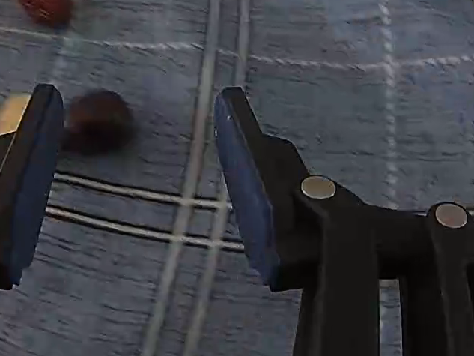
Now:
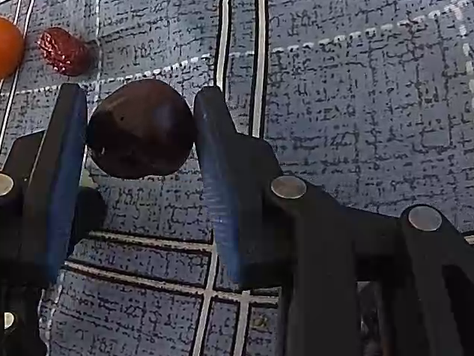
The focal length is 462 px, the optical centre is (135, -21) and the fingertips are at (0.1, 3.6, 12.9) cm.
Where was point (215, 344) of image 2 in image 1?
[182, 282]
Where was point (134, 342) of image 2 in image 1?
[94, 283]
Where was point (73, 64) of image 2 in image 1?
[52, 17]
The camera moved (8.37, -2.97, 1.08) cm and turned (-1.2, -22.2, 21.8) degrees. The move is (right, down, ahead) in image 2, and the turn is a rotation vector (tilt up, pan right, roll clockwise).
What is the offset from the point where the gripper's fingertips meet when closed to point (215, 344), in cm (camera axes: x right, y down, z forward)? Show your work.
Match in image 1: (182, 282)
Lens distortion: large, but it mostly cancels out here
With the camera's turn undone = (182, 282) rotated by (1.2, 22.2, -21.8) degrees = (509, 239)
Parallax in x = 509 - 215 = 294 px
Pixels from centre = 509 - 135 = 374 px
Depth = (focal length * move right - pixels from centre * move ahead) / parallax = (462 * 8.37 - 374 * 1.08) / 294 = (3866.94 - 403.92) / 294 = 3463.02 / 294 = 11.8 cm
Right of the camera ≈ 2.7 cm
Down from the camera ≈ 12.3 cm
Offset = (right, down, depth) - fingertips = (2.7, 12.3, 11.8) - (0.1, 3.6, 12.9) = (2.6, 8.7, -1.1) cm
Between the fingers? no
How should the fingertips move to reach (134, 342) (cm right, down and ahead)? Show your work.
Match in image 1: (94, 283)
Lens distortion: large, but it mostly cancels out here
With the camera's turn undone = (94, 283) rotated by (1.2, 22.2, -21.8) degrees = (399, 254)
Parallax in x = 399 - 134 = 265 px
Pixels from centre = 399 - 135 = 264 px
Depth = (focal length * move right - pixels from centre * move ahead) / parallax = (462 * 8.37 - 264 * 1.08) / 265 = (3866.94 - 285.12) / 265 = 3581.82 / 265 = 13.5 cm
Right of the camera ≈ 0.0 cm
Down from the camera ≈ 13.8 cm
Offset = (right, down, depth) - fingertips = (0.0, 13.8, 13.5) - (0.1, 3.6, 12.9) = (-0.1, 10.2, 0.6) cm
Between the fingers? no
